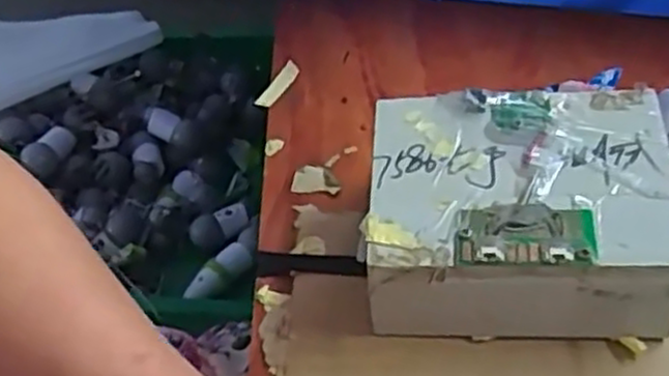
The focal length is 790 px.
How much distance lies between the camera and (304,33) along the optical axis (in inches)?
18.69

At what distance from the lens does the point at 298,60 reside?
0.459 metres

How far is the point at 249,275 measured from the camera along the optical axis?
75.4cm

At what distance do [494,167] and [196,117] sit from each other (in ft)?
1.844

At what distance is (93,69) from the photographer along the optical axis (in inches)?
34.30

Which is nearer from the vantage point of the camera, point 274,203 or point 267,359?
point 267,359

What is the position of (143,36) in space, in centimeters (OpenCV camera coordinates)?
(-20.7, -16.4, 85.5)

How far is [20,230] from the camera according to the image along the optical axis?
29.9 cm

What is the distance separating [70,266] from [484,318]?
16.6cm

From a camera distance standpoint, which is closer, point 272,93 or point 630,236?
point 630,236

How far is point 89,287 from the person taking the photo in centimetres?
28.5

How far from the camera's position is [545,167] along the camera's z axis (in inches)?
12.75

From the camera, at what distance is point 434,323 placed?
328 mm

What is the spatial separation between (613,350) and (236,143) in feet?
1.966

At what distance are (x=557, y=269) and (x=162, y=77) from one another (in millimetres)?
677

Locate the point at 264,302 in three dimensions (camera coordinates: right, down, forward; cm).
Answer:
(-3.2, 5.3, 36.2)

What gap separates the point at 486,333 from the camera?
0.331 meters

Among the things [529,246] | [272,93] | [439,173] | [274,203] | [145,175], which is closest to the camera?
[529,246]

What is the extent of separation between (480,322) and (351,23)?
0.747 feet

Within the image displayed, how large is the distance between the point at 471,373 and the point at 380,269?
64 millimetres

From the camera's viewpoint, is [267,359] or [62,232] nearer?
[62,232]

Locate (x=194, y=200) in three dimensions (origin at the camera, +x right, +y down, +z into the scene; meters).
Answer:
(-0.144, 0.013, 0.804)

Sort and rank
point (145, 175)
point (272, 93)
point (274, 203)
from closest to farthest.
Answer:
point (274, 203)
point (272, 93)
point (145, 175)
